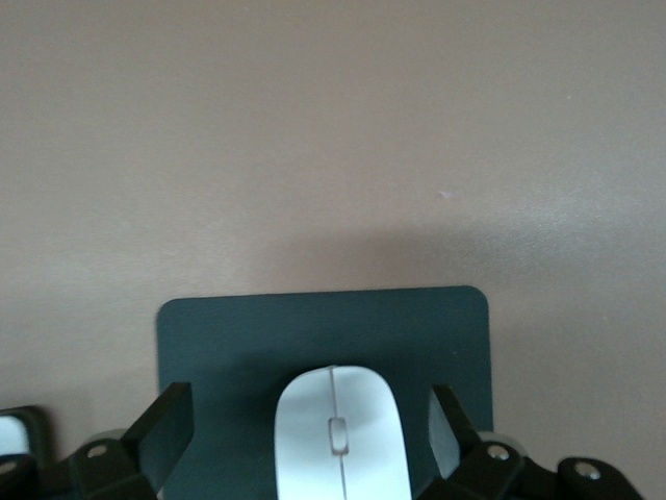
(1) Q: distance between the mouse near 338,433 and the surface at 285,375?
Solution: approximately 3.8 cm
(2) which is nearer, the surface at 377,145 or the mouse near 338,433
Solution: the mouse near 338,433
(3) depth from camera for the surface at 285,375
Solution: approximately 19.7 cm
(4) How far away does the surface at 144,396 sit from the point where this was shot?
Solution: approximately 19.5 cm
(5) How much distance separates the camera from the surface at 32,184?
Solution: approximately 19.6 cm
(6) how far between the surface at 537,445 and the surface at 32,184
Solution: approximately 28.3 cm
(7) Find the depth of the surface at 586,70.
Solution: approximately 21.1 cm
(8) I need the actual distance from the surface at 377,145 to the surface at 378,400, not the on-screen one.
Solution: approximately 12.3 cm
